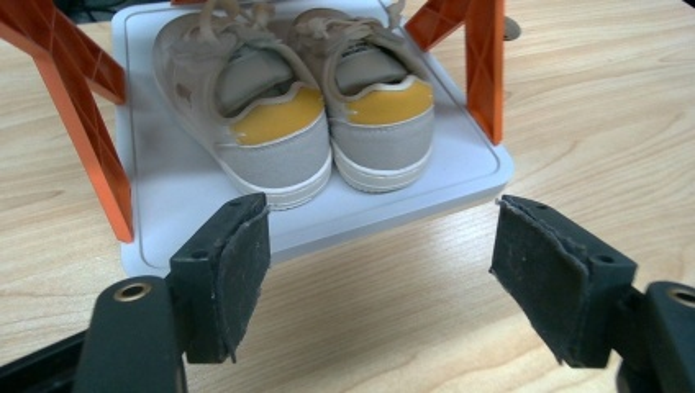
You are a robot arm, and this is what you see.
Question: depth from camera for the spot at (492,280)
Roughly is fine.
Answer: 20cm

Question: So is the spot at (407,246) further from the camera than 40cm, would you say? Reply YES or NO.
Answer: NO

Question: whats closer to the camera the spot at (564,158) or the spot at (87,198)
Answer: the spot at (87,198)

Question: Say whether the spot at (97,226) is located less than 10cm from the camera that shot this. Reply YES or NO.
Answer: NO

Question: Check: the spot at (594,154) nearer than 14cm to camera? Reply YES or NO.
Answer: NO

